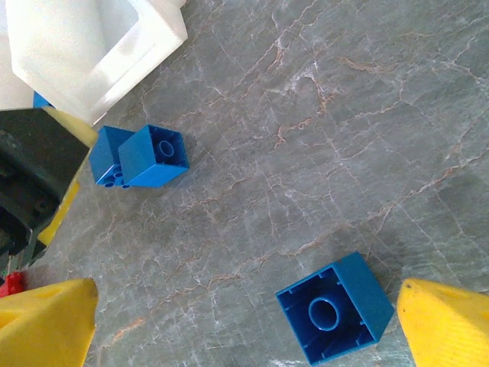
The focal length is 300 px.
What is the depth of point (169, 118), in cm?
24.5
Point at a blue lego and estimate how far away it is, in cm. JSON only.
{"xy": [338, 311], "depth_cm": 11.8}
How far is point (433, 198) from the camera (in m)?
0.136
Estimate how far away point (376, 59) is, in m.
0.155
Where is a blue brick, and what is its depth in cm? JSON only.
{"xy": [104, 156], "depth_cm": 24.0}
